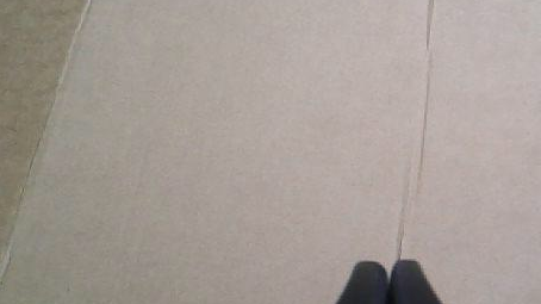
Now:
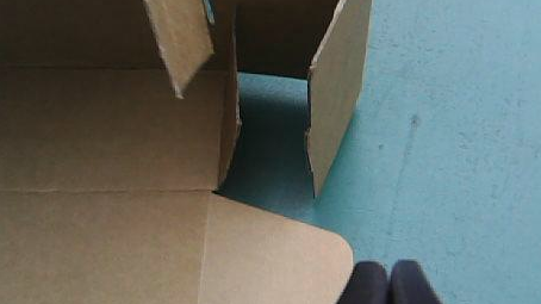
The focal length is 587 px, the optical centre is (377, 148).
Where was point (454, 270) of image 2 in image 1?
out of view
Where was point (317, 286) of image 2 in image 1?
[377, 157]
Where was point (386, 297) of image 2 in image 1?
on the gripper
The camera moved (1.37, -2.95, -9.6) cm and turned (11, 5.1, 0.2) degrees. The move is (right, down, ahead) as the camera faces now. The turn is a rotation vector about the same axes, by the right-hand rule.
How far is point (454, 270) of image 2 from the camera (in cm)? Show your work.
Match in image 1: out of view, so can't triangulate
Depth ≈ 41.0 cm
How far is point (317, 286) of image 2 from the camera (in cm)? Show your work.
Match in image 1: (377, 157)
Lens distortion: small
With the camera's turn undone = (377, 157) rotated by (-11, -5.1, -0.2) degrees = (324, 272)
Shift in y = 272 − 286 = -14 px
Pixels from centre = 272 − 148 = 124 px
Depth = (focal length × move down − pixels from centre × move ahead) ÷ shift = (587 × (-2.95) − 124 × (-9.6)) ÷ (-14) = (-1731.65 − (-1190.4)) ÷ (-14) = -541.25 ÷ (-14) = 38.7 cm
